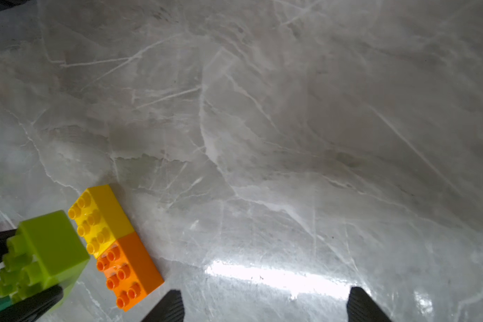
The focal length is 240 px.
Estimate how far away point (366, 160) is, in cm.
13.8
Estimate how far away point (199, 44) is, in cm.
16.8
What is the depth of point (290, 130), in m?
0.15
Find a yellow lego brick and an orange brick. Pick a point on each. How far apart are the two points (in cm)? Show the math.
Yellow lego brick: at (96, 212), depth ≈ 19.3 cm
Orange brick: at (126, 265), depth ≈ 18.6 cm
Offset in the image plane ≈ 4.7 cm
Depth offset = 19.3 - 18.6 = 0.7 cm
Distance = √(offset in the image plane² + depth offset²) = √(4.7² + 0.7²) = 4.8 cm
